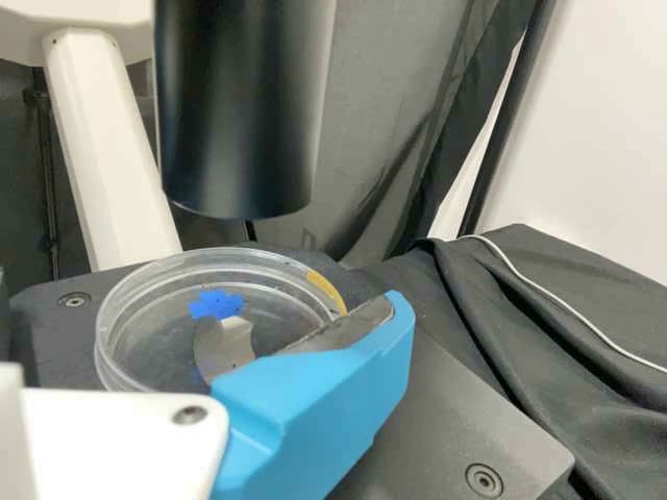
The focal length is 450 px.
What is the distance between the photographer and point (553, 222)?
83.1 cm

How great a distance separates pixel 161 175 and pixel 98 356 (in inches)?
2.90

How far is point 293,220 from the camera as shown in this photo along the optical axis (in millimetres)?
869

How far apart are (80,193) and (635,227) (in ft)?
2.57

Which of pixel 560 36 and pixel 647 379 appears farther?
pixel 560 36

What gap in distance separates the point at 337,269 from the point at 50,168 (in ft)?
2.07

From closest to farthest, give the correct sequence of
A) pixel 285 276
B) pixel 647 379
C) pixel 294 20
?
pixel 294 20 → pixel 285 276 → pixel 647 379

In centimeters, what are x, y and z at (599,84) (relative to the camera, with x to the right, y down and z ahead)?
(42.1, -26.6, 73.9)

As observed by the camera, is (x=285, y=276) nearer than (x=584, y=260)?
Yes

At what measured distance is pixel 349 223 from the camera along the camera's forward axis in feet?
3.09

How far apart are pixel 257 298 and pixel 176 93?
12.0cm

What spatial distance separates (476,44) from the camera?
0.86 meters

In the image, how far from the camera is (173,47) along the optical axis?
0.354 ft

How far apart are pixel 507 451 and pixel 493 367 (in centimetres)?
33.4

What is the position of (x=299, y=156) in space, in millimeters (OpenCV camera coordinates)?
(-10, -25, 124)

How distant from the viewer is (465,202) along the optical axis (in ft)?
3.20

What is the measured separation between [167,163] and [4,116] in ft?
2.23

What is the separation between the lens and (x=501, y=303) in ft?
1.90

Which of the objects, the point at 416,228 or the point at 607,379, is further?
the point at 416,228

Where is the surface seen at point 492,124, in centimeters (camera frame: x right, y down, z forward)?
(30.6, -24.9, 90.4)

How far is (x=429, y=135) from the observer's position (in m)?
0.92

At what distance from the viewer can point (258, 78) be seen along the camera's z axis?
0.356 feet

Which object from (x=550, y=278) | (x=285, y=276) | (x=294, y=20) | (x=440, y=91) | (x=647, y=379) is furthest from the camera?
(x=440, y=91)
